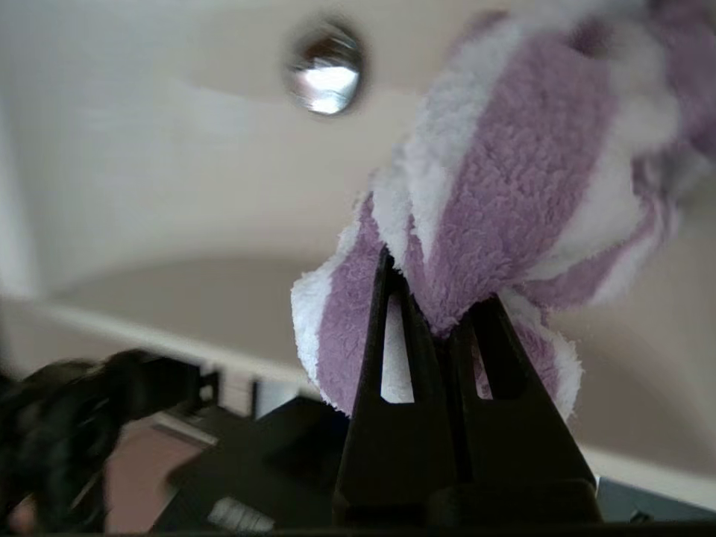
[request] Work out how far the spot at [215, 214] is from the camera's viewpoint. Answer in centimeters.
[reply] 52.9 centimeters
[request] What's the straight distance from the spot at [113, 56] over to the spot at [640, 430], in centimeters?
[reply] 53.8 centimeters
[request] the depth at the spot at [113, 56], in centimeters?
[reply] 48.3 centimeters
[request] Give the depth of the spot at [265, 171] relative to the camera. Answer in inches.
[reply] 18.9 inches
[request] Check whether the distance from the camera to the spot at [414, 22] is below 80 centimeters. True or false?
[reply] true
